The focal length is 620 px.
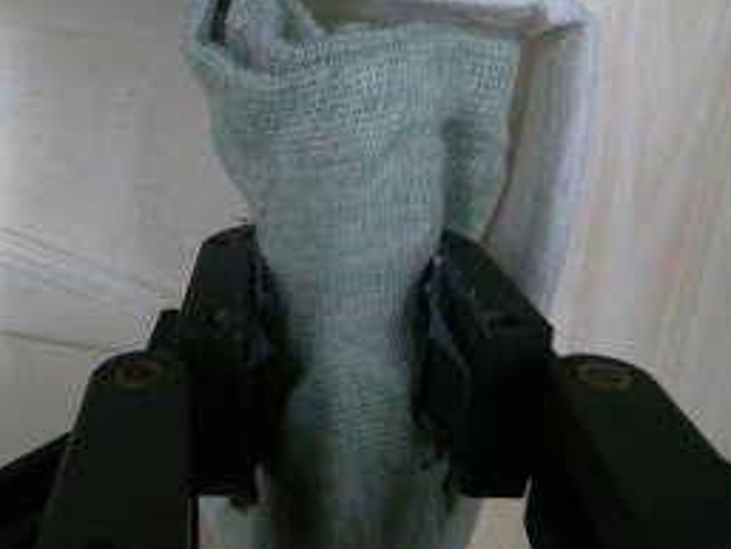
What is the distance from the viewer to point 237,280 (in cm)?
8.8

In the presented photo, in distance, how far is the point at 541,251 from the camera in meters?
0.083

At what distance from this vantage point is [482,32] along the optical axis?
0.286 ft

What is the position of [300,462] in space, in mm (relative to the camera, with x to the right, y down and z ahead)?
(-10, 28, 93)

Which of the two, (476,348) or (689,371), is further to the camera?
(689,371)

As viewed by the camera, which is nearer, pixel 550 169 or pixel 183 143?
pixel 550 169

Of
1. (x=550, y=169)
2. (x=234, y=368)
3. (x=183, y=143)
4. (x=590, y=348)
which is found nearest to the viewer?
(x=234, y=368)

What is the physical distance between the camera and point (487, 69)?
0.300 feet

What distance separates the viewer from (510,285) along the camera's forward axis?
0.089 metres

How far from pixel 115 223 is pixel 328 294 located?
0.410ft

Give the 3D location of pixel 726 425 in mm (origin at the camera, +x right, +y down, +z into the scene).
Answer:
(115, 48, 218)

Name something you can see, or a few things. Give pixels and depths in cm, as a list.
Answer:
- grey-green sock (354,192): 8.7 cm

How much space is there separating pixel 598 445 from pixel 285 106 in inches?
2.12

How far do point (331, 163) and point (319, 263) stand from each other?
0.048ft

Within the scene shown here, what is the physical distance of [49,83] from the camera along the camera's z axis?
0.590 ft

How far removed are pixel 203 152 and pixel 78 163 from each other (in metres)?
0.040

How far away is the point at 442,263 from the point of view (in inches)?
3.75

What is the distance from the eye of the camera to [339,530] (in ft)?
0.304
